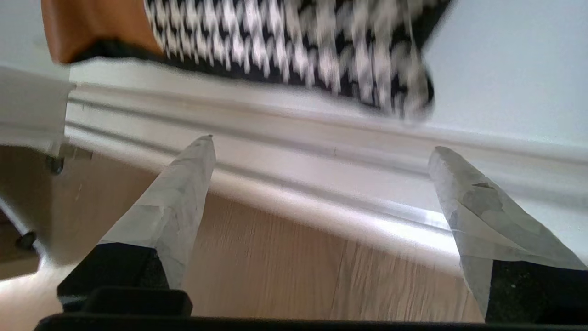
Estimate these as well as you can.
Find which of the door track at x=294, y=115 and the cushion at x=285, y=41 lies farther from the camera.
door track
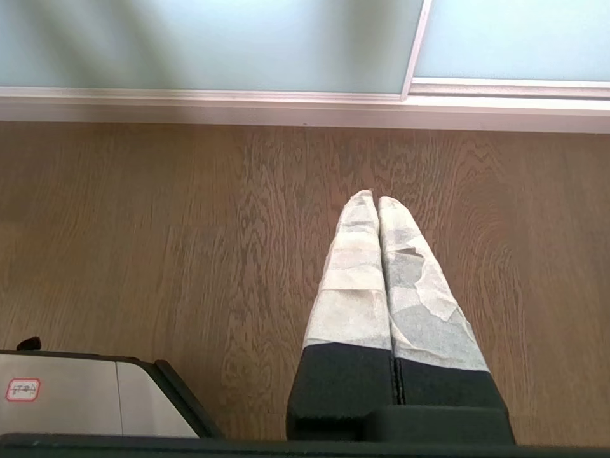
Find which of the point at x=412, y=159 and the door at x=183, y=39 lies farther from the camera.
point at x=412, y=159
